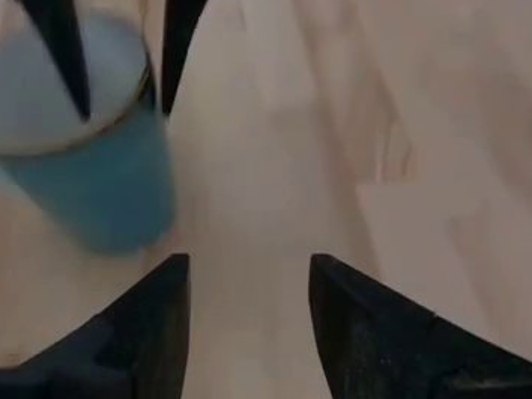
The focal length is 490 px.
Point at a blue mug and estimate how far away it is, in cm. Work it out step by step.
Pixel: (87, 167)
Edges: (34, 201), (139, 34)
Span in the image = √((139 - 34)² + (201 - 34)²) = 197 px
True span ≈ 9.6 cm
Distance from the camera = focal length × true span / span in the image = 490 × 9.6 / 197 = 23.9 cm
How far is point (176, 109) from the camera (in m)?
0.37
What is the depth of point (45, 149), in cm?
20.7
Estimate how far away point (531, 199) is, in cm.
29.3
